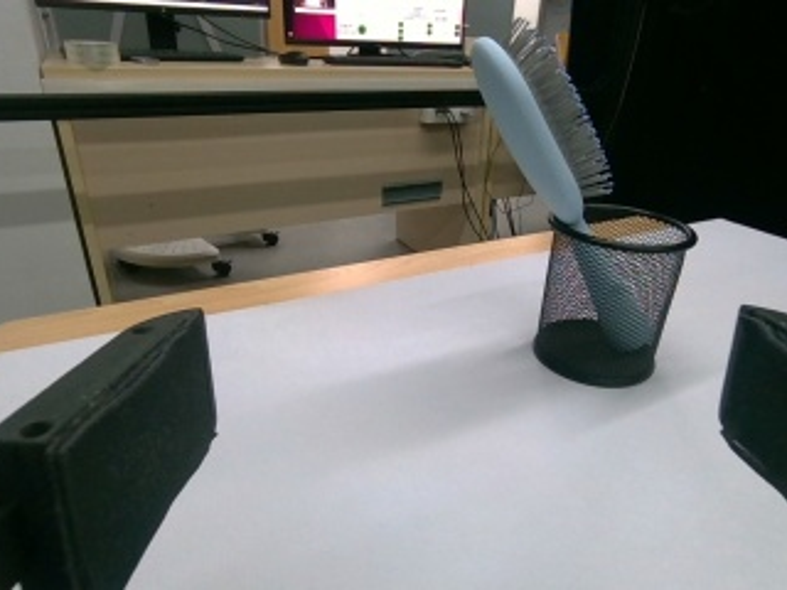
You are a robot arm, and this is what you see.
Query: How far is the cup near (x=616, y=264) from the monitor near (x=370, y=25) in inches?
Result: About 66.0 inches apart.
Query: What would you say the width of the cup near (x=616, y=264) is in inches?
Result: The cup near (x=616, y=264): about 3.0 inches.
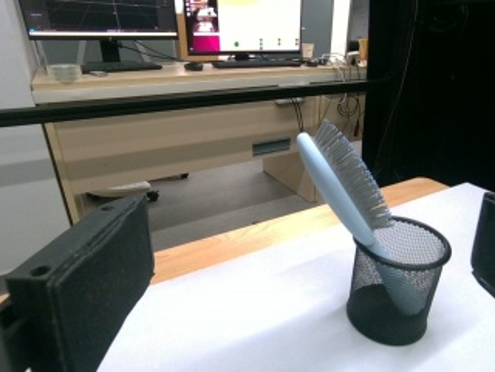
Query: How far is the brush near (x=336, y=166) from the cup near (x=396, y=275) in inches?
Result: About 4.5 inches apart.
